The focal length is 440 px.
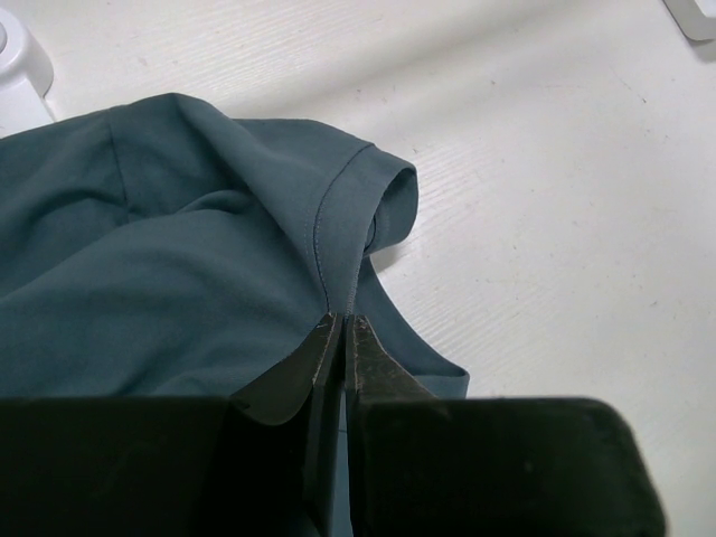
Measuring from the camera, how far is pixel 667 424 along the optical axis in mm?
280

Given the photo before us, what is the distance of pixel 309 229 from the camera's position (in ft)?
0.720

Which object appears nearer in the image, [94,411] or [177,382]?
[94,411]

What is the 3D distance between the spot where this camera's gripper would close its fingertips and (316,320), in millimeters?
85

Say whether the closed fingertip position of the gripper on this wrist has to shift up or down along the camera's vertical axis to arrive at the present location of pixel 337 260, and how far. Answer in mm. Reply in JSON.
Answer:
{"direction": "up", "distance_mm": 24}

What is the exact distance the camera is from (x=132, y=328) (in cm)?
21.6

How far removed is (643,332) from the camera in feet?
0.963

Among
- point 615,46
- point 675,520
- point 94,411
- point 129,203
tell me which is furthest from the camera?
point 615,46

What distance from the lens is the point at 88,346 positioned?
0.697 feet

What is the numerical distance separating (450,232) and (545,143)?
10.6 cm

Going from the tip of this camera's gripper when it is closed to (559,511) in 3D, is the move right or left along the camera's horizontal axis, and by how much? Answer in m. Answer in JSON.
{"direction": "right", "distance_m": 0.019}

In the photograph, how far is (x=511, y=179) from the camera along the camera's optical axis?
0.308 m

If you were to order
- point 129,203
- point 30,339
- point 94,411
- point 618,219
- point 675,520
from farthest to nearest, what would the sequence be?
point 618,219, point 675,520, point 129,203, point 30,339, point 94,411

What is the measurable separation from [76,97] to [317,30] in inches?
6.61

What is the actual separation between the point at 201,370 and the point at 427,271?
0.147 metres

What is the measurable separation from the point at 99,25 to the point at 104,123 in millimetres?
115

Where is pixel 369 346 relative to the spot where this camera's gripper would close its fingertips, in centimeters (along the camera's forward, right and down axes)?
(-3.9, 0.8, 0.2)

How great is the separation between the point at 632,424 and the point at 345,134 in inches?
10.01

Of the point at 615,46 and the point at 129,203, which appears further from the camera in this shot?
the point at 615,46

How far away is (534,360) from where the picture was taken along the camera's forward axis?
0.910 feet

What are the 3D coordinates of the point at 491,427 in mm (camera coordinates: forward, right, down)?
(32, 10, 11)

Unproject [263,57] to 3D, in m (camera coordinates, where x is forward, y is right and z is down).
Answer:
(0.304, -0.068, -0.152)

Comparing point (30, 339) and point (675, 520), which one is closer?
point (30, 339)

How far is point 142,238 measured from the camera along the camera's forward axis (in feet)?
0.734

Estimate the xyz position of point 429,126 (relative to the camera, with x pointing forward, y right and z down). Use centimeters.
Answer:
(30.9, 4.8, -10.4)

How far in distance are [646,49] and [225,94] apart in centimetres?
33.8

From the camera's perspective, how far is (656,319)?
297mm
